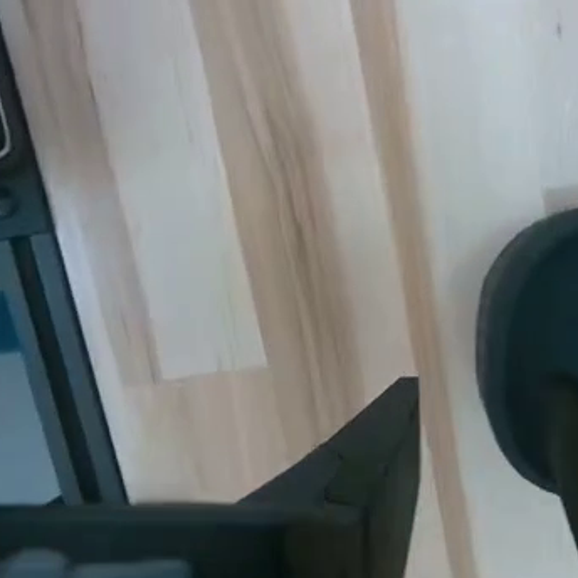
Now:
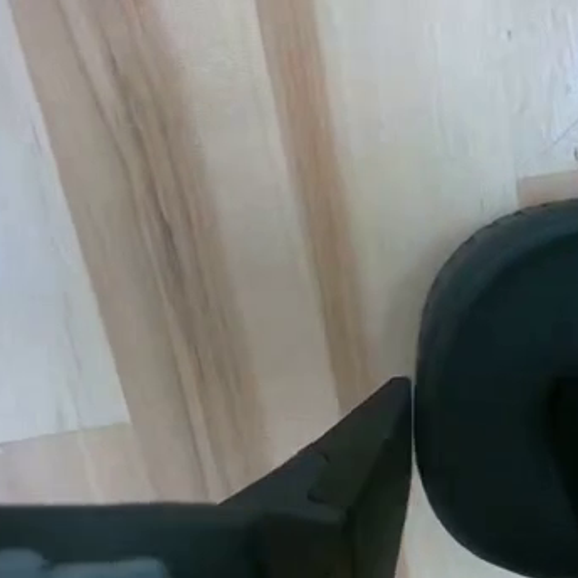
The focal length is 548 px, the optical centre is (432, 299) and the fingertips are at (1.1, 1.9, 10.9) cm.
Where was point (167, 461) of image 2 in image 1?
[291, 392]
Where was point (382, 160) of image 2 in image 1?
[452, 178]
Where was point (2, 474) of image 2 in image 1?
[179, 401]
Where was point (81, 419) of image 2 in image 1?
[234, 362]
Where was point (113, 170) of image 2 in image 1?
[265, 189]
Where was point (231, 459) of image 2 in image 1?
[334, 390]
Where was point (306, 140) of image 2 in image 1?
[395, 167]
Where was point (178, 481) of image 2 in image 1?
[298, 407]
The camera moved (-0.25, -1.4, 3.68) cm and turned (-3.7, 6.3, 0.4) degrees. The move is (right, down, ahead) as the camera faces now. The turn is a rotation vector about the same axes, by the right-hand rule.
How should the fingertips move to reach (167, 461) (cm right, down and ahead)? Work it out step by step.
Same point in image 1: (291, 392)
Lens distortion: small
Corrected for the turn = (291, 392) rotated by (3.7, -6.3, -0.4) degrees = (227, 360)
Parallax in y = 360 - 461 = -101 px
Pixels from centre = 360 - 299 = 61 px
Depth = (focal length * move down - pixels from centre * move ahead) / parallax = (548 * (-1.4) - 61 * 3.68) / (-101) = (-767.2 - 224.48) / (-101) = -991.68 / (-101) = 9.8 cm
Right of the camera = (x - centre x) * depth / focal length = (167 - 432) * 9.8 / 548 = -4.7 cm
Down from the camera = (y - centre y) * depth / focal length = (461 - 299) * 9.8 / 548 = 2.9 cm
From the fingertips = (right, down, depth) - fingertips = (-4.7, 2.9, 9.8) - (1.1, 1.9, 10.9) = (-5.8, 1.0, -1.1) cm
If I closed now, would that point be between the fingertips? no
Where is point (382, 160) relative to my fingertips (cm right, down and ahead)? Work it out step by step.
Same point in image 1: (452, 178)
Lens distortion: small
Corrected for the turn = (452, 178) rotated by (3.7, -6.3, -0.4) degrees = (390, 140)
Parallax in y = 140 - 160 = -20 px
Pixels from centre = 140 - 299 = -159 px
Depth = (focal length * move down - pixels from centre * move ahead) / parallax = (548 * (-1.4) - (-159) * 3.68) / (-20) = (-767.2 - (-585.12)) / (-20) = -182.08 / (-20) = 9.1 cm
Right of the camera = (x - centre x) * depth / focal length = (382 - 432) * 9.1 / 548 = -0.8 cm
Down from the camera = (y - centre y) * depth / focal length = (160 - 299) * 9.1 / 548 = -2.3 cm
From the fingertips = (right, down, depth) - fingertips = (-0.8, -2.3, 9.1) - (1.1, 1.9, 10.9) = (-1.9, -4.2, -1.8) cm
If I closed now, would that point be between the fingertips? no
